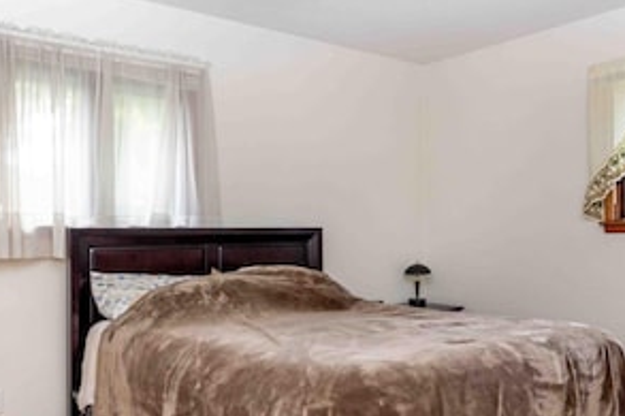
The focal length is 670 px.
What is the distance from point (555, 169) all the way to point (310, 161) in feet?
5.09

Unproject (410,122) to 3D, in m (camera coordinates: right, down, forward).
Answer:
(0.74, -0.63, 5.02)

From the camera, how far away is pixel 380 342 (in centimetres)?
230

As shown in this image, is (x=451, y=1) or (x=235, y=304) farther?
(x=451, y=1)

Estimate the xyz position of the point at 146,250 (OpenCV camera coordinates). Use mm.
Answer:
(-837, 223, 3499)

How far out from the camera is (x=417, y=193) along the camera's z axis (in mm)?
5003

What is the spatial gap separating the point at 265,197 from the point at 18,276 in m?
1.46

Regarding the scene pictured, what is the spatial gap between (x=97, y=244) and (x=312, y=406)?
6.45 ft

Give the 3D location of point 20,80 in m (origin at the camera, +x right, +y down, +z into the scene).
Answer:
(-1.35, -0.59, 3.30)

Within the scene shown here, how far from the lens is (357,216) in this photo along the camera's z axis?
463cm

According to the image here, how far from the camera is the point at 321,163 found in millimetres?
4464

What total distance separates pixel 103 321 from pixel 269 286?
31.2 inches

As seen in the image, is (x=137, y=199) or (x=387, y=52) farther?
(x=387, y=52)

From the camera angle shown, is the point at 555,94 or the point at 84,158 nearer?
the point at 84,158

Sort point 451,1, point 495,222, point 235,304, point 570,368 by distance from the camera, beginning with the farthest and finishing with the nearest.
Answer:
point 495,222 → point 451,1 → point 235,304 → point 570,368

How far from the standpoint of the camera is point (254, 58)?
13.8ft

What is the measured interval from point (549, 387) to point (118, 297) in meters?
1.95

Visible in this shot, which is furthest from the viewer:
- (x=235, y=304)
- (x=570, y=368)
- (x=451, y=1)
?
(x=451, y=1)

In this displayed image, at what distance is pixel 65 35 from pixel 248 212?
1.36 meters

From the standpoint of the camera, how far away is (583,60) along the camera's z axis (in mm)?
3961

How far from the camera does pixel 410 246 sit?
4938 mm

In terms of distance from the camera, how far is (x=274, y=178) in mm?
4222

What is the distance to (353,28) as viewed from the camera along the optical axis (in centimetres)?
423
